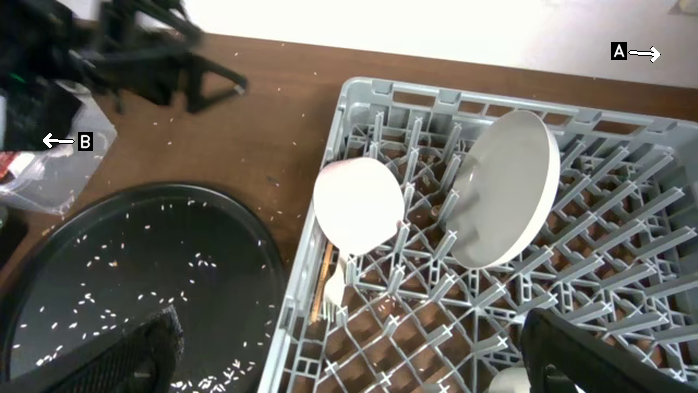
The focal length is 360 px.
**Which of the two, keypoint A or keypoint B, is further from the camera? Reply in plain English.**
Between keypoint A and keypoint B, the greater distance from the camera belongs to keypoint A.

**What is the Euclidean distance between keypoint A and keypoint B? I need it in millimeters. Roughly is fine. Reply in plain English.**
As the crow flies, keypoint A to keypoint B is 897 millimetres.

